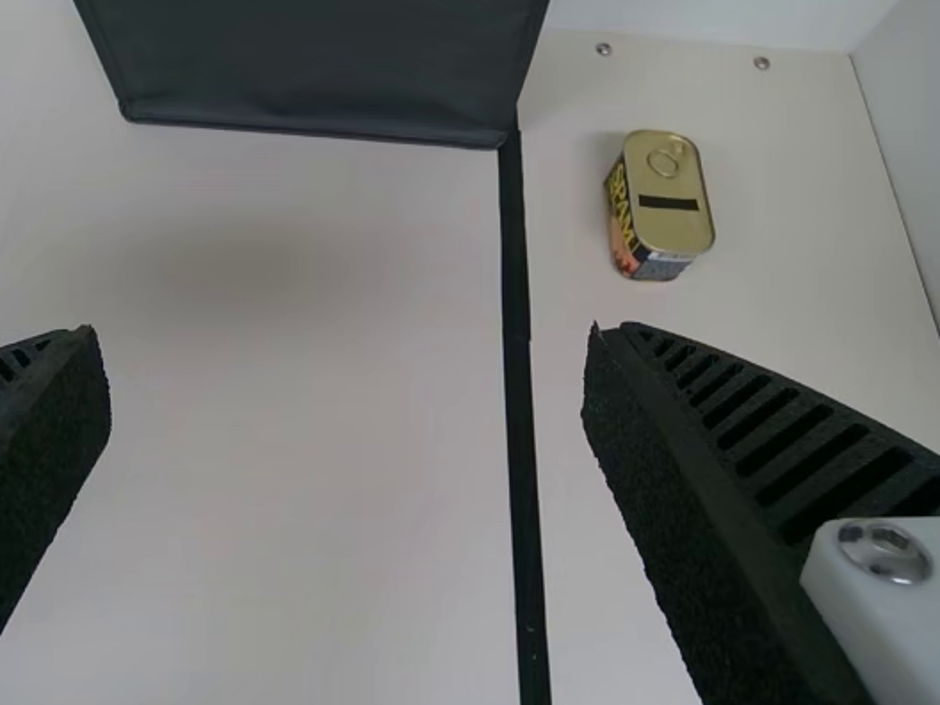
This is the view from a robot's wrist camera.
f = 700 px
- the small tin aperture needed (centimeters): 6
